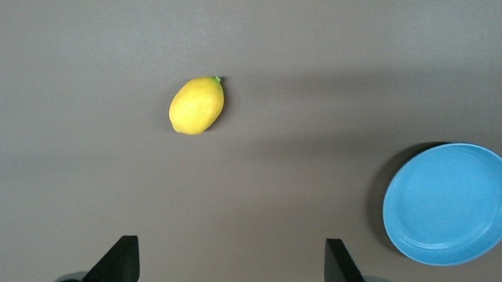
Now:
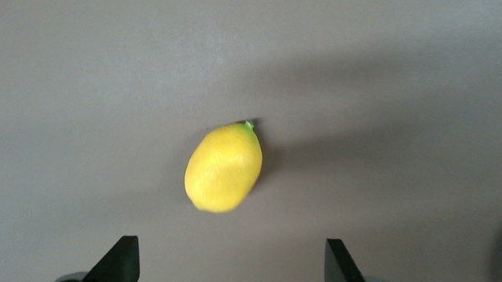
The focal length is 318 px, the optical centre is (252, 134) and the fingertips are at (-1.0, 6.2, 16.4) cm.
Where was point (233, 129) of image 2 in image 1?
[206, 79]
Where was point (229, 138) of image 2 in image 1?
[203, 84]
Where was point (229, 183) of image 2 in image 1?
[199, 113]
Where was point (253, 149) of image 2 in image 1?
[218, 93]
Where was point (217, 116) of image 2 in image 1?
[197, 72]
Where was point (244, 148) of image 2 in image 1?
[212, 92]
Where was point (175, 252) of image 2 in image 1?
[154, 165]
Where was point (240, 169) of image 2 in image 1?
[207, 104]
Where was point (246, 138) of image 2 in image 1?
[214, 86]
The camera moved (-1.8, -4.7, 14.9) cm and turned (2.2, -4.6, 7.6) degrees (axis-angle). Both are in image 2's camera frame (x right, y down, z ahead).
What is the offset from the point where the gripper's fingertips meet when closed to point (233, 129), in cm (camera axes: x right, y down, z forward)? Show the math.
Match in image 1: (206, 79)
Lens distortion: small
Without the rotation = (206, 79) rotated by (-2.2, 4.6, -7.6) degrees = (226, 97)
Shift in y = 97 - 129 = -32 px
Pixels from centre = 97 - 134 = -37 px
Depth = (focal length * move down - pixels from centre * move ahead) / shift = (318 * (-4.7) - (-37) * 14.9) / (-32) = (-1494.6 - (-551.3)) / (-32) = -943.3 / (-32) = 29.5 cm
Right of the camera = (x - centre x) * depth / focal length = (233 - 252) * 29.5 / 318 = -1.8 cm
Down from the camera = (y - centre y) * depth / focal length = (129 - 134) * 29.5 / 318 = -0.5 cm
From the fingertips = (right, down, depth) - fingertips = (-1.8, -0.5, 29.5) - (-1.0, 6.2, 16.4) = (-0.8, -6.7, 13.1) cm
If I closed now, would that point be between the fingertips? no
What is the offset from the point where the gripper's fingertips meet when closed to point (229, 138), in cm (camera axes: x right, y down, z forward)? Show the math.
Match in image 1: (203, 84)
Lens distortion: small
Without the rotation = (203, 84) rotated by (-2.2, 4.6, -7.6) degrees = (224, 102)
Shift in y = 102 - 138 = -36 px
Pixels from centre = 102 - 134 = -32 px
Depth = (focal length * move down - pixels from centre * move ahead) / shift = (318 * (-4.7) - (-32) * 14.9) / (-36) = (-1494.6 - (-476.8)) / (-36) = -1017.8 / (-36) = 28.3 cm
Right of the camera = (x - centre x) * depth / focal length = (229 - 252) * 28.3 / 318 = -2.0 cm
Down from the camera = (y - centre y) * depth / focal length = (138 - 134) * 28.3 / 318 = 0.4 cm
From the fingertips = (right, down, depth) - fingertips = (-2.0, 0.4, 28.3) - (-1.0, 6.2, 16.4) = (-1.0, -5.8, 11.9) cm
If I closed now, would that point be between the fingertips? no
